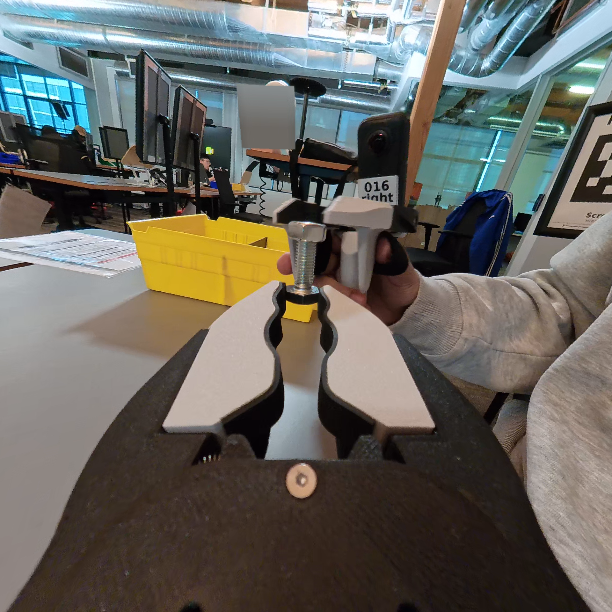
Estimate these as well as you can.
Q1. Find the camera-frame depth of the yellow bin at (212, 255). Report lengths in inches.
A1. 14.0in

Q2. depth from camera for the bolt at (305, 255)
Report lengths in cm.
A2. 12.2cm

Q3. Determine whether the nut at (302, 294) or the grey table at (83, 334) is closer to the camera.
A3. the nut

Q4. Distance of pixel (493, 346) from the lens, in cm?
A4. 27.2cm

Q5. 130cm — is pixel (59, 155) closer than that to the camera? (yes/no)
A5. no

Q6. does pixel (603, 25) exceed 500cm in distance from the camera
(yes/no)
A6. no

